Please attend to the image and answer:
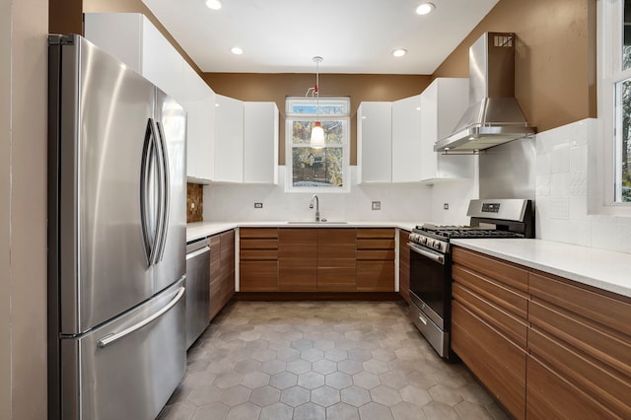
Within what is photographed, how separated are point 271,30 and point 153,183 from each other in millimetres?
2212

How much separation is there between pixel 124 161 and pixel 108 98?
25 centimetres

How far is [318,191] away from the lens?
12.9ft

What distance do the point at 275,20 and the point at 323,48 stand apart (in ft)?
2.26

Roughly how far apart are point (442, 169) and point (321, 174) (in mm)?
1607

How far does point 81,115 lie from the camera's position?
1023mm

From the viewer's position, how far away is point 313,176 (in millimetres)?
4012

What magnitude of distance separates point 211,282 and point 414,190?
2752 mm

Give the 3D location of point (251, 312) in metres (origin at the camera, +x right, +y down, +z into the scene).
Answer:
(-0.67, 1.07, 3.02)

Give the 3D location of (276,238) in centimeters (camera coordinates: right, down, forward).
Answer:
(-44, 32, 327)

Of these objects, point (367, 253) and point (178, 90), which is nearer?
point (178, 90)

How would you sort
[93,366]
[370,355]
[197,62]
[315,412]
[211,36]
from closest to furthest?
[93,366]
[315,412]
[370,355]
[211,36]
[197,62]

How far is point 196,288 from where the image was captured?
2150mm

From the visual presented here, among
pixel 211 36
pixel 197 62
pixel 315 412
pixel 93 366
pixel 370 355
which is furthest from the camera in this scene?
pixel 197 62

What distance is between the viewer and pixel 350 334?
2.51m

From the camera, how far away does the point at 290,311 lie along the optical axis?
3.04 meters

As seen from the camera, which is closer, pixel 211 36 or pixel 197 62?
pixel 211 36

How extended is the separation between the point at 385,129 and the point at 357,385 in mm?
2707

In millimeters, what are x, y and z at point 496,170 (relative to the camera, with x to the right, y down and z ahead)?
(1567, -346, 2496)

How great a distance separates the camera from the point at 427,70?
3.72 meters

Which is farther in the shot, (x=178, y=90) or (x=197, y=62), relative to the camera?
(x=197, y=62)

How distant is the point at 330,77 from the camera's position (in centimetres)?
385

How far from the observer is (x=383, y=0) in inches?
94.9
